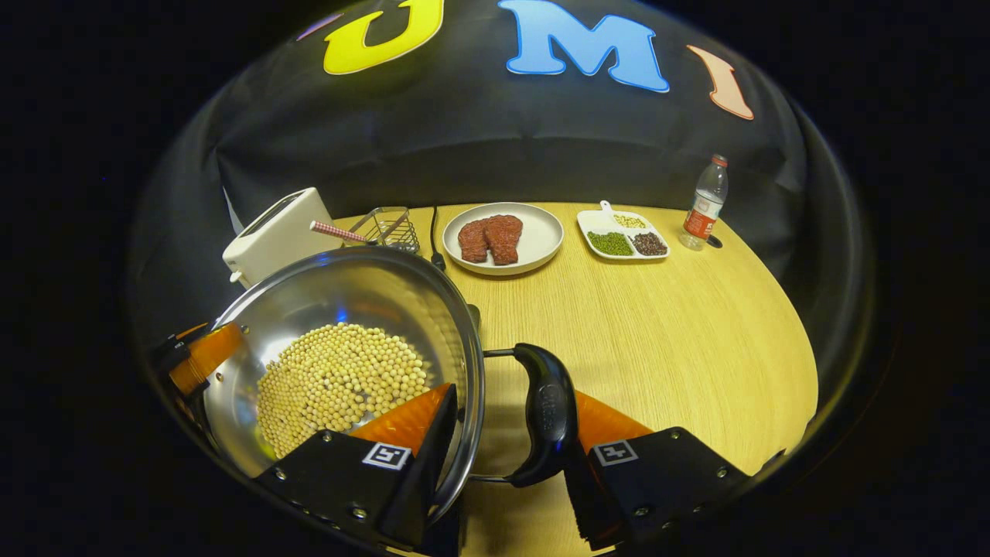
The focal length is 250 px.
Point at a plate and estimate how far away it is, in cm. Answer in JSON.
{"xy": [541, 238], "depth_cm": 40.5}
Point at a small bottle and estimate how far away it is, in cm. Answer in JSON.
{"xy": [696, 233], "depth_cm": 33.8}
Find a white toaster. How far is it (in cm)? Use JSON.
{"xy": [294, 244], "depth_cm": 28.0}
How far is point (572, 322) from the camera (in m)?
0.286
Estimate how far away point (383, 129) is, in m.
0.380
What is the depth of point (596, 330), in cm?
27.3
